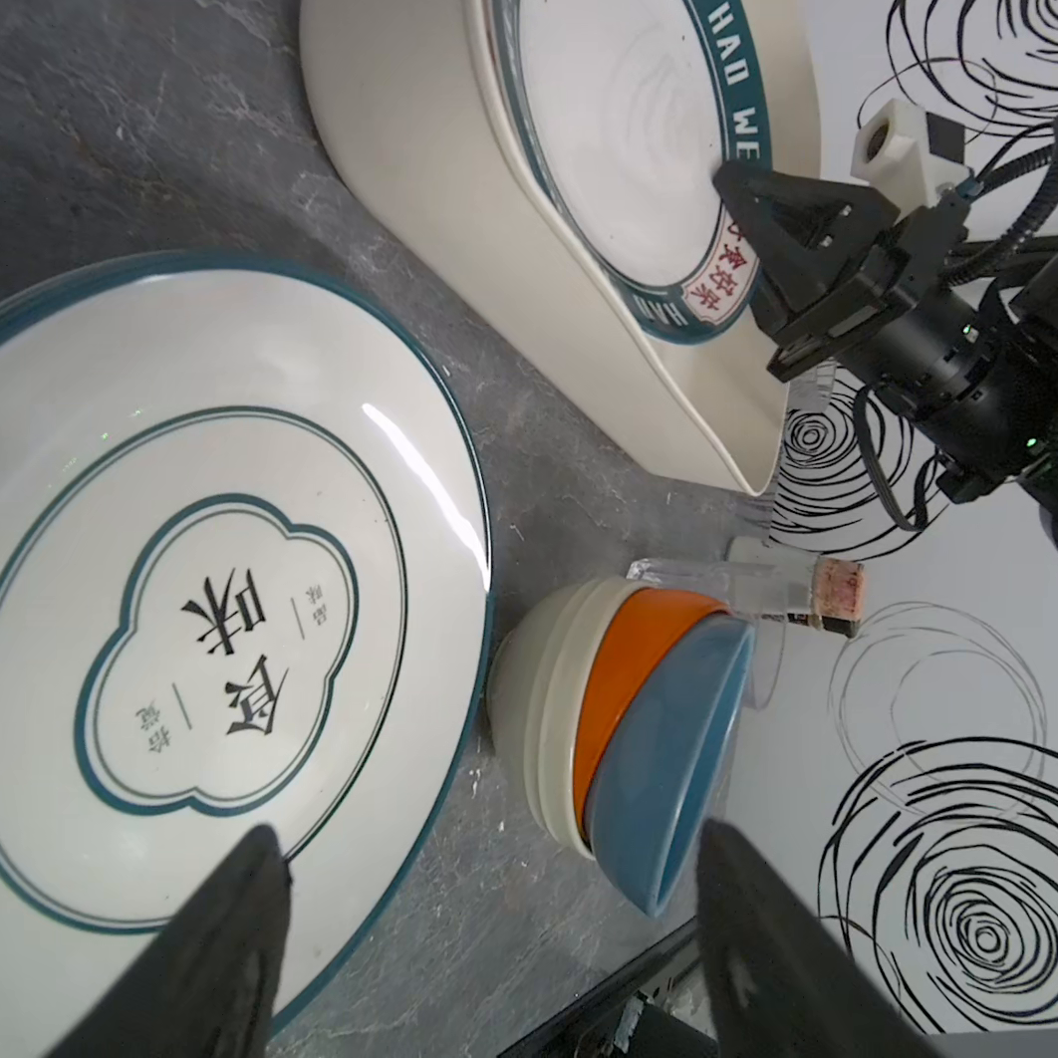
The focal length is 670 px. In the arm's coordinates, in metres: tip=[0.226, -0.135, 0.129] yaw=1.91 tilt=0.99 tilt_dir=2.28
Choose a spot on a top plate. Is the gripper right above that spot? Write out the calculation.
Top plate: pixel (107, 624)
Where the gripper would land: (90, 657)
Gap right in the picture ≈ 0.004 m
Gap up in the picture ≈ 0.006 m
Picture right, in the arm's axes = (cos(yaw), sin(yaw)) = (cos(1.91), sin(1.91)) = (-0.333, 0.943)
Picture up, in the arm's axes = (-sin(yaw), cos(yaw)) = (-0.943, -0.333)
Move = gap right × picture right + gap up × picture up = 0.004 × (-0.333, 0.943) + 0.006 × (-0.943, -0.333) = (-0.007, 0.002) m
Target = tip + move = (0.226, -0.135) + (-0.007, 0.002) = (0.219, -0.133) m
Length of the move = √((-0.007)² + 0.002²) = 0.007 m
Lined up (within 0.02 m)? 0.007 < 0.02, so yes
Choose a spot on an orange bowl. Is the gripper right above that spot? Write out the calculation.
Orange bowl: pixel (658, 616)
Where the gripper would land: (90, 657)
Gap right in the picture ≈ 0.184 m
Gap up in the picture ≈ -0.034 m (as if seen from straight overhead; perspective puts the point's pixel above the landing spot)
Picture right, in the arm's axes = (cos(yaw), sin(yaw)) = (cos(1.91), sin(1.91)) = (-0.333, 0.943)
Picture up, in the arm's axes = (-sin(yaw), cos(yaw)) = (-0.943, -0.333)
Move = gap right × picture right + gap up × picture up = 0.184 × (-0.333, 0.943) + (-0.034) × (-0.943, -0.333) = (-0.029, 0.185) m
Target = tip + move = (0.226, -0.135) + (-0.029, 0.185) = (0.197, 0.050) m
Length of the move = √((-0.029)² + 0.185²) = 0.187 m
Lined up (within 0.02 m)? 0.187 ≥ 0.02, so no
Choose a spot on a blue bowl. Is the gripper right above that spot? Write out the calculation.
Blue bowl: pixel (652, 790)
Where the gripper would land: (90, 657)
Gap right in the picture ≈ 0.141 m
Gap up in the picture ≈ -0.078 m
Picture right, in the arm's axes = (cos(yaw), sin(yaw)) = (cos(1.91), sin(1.91)) = (-0.333, 0.943)
Picture up, in the arm's axes = (-sin(yaw), cos(yaw)) = (-0.943, -0.333)
Move = gap right × picture right + gap up × picture up = 0.141 × (-0.333, 0.943) + (-0.078) × (-0.943, -0.333) = (0.027, 0.159) m
Target = tip + move = (0.226, -0.135) + (0.027, 0.159) = (0.253, 0.024) m
Length of the move = √(0.027² + 0.159²) = 0.161 m
Lined up (within 0.02 m)? 0.161 ≥ 0.02, so no
